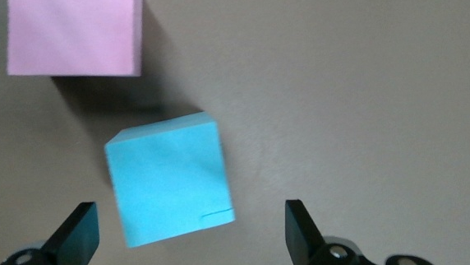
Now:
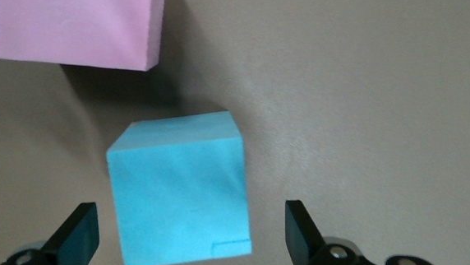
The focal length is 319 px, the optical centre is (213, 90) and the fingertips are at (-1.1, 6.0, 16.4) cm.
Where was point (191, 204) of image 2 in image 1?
[180, 183]
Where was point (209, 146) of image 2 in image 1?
[189, 131]
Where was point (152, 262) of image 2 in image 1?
[150, 239]
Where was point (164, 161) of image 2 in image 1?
[154, 148]
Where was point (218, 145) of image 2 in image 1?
[197, 130]
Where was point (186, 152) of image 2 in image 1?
[172, 138]
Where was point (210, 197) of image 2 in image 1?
[195, 175]
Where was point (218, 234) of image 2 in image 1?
[204, 207]
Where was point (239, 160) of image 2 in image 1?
[216, 141]
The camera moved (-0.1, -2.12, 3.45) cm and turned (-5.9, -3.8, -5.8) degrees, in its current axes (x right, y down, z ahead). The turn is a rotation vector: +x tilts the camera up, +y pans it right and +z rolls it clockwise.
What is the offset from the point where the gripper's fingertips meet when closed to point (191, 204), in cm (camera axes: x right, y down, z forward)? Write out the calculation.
In image 1: (180, 183)
Lens distortion: small
With the camera's turn undone = (180, 183) rotated by (5.9, 3.8, 5.8) degrees = (194, 145)
Disparity in y = 145 - 204 = -59 px
Pixels from centre = 145 - 90 = 55 px
Depth = (focal length * move down - pixels from centre * move ahead) / disparity = (319 * (-2.12) - 55 * 3.45) / (-59) = (-676.28 - 189.75) / (-59) = -866.03 / (-59) = 14.7 cm
Right of the camera = (x - centre x) * depth / focal length = (191 - 213) * 14.7 / 319 = -1.0 cm
Down from the camera = (y - centre y) * depth / focal length = (204 - 90) * 14.7 / 319 = 5.3 cm
From the fingertips = (right, down, depth) - fingertips = (-1.0, 5.3, 14.7) - (-1.1, 6.0, 16.4) = (0.1, -0.7, -1.7) cm
Between the fingers? yes
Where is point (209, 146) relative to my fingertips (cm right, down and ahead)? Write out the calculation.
In image 1: (189, 131)
Lens distortion: small
With the camera's turn undone = (189, 131) rotated by (5.9, 3.8, 5.8) degrees = (208, 96)
Disparity in y = 96 - 146 = -50 px
Pixels from centre = 96 - 90 = 6 px
Depth = (focal length * move down - pixels from centre * move ahead) / disparity = (319 * (-2.12) - 6 * 3.45) / (-50) = (-676.28 - 20.7) / (-50) = -696.98 / (-50) = 13.9 cm
Right of the camera = (x - centre x) * depth / focal length = (209 - 213) * 13.9 / 319 = -0.2 cm
Down from the camera = (y - centre y) * depth / focal length = (146 - 90) * 13.9 / 319 = 2.4 cm
From the fingertips = (right, down, depth) - fingertips = (-0.2, 2.4, 13.9) - (-1.1, 6.0, 16.4) = (0.9, -3.6, -2.5) cm
Between the fingers? no
